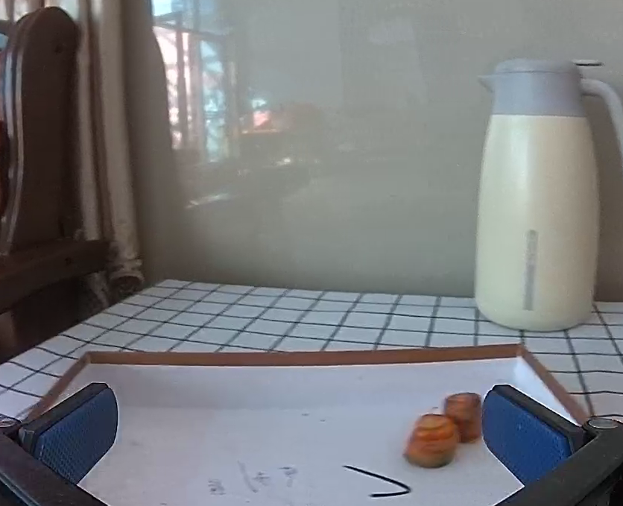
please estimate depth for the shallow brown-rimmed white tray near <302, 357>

approx. 40.2 cm

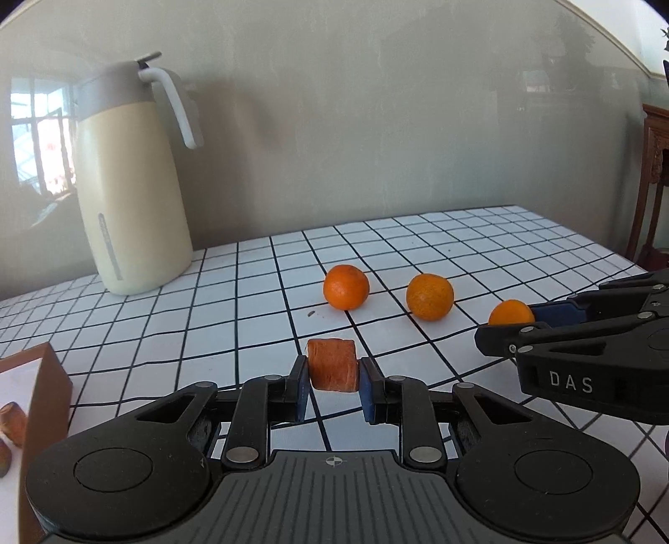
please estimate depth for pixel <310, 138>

approx. 43.0 cm

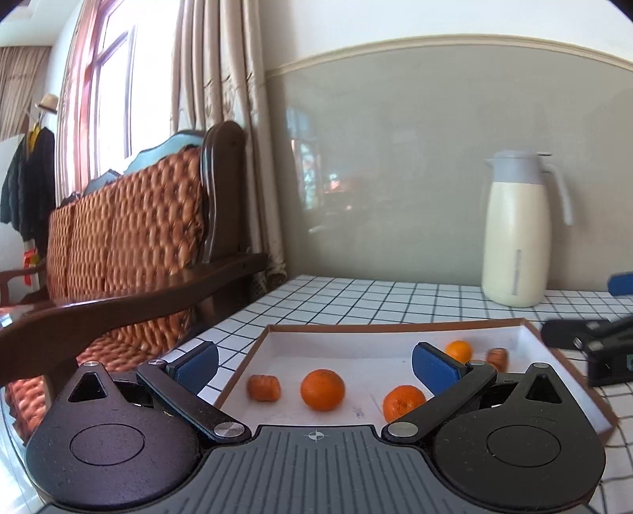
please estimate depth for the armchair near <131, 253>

approx. 74.5 cm

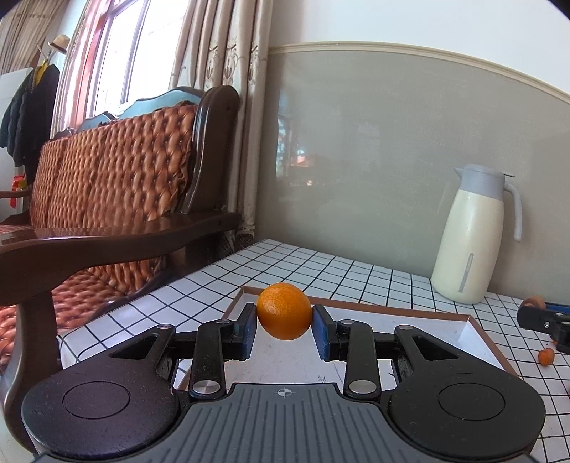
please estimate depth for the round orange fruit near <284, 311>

approx. 13.3 cm

